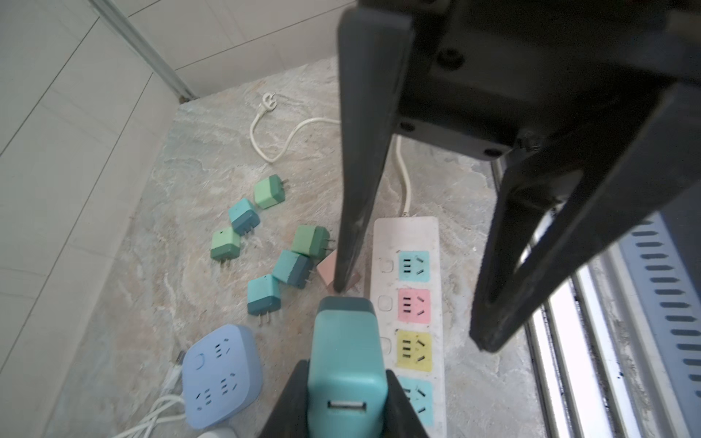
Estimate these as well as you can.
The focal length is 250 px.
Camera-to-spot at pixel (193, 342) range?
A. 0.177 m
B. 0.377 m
B.

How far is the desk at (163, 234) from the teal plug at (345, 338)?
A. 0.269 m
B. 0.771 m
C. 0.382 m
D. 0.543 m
D.

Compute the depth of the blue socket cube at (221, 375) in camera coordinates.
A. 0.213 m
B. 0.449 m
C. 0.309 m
C.

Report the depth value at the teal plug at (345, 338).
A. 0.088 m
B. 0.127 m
A.

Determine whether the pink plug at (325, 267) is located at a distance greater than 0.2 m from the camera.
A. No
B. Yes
B.

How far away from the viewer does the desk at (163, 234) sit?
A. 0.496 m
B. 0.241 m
A.

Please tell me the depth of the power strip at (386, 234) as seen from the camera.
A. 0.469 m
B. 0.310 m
B.

